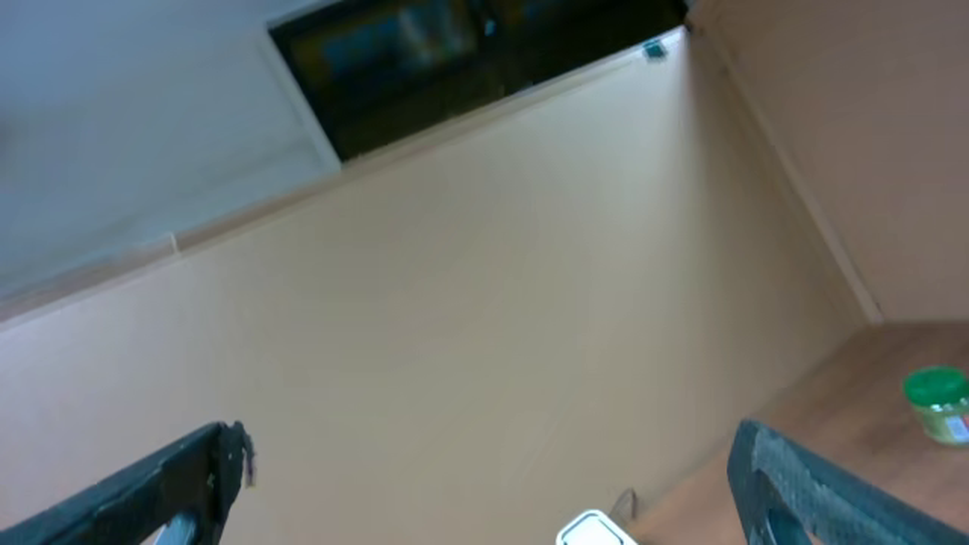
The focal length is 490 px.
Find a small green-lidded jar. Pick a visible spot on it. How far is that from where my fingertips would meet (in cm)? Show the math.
Where the fingertips would meet: at (480, 447), depth: about 9.5 cm
Small green-lidded jar: at (937, 407), depth: about 63.6 cm
Ahead = object depth - fingertip depth = 63.6 - 9.5 = 54.1 cm
Right of the fingertips: about 59.3 cm
Down from the fingertips: about 14.2 cm
Straight-line distance = sqrt(ahead^2 + right^2 + down^2) = sqrt(54.1^2 + 59.3^2 + 14.2^2) = 81.5 cm
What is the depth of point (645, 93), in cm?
100.7
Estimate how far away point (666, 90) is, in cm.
102.3
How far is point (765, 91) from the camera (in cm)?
103.5
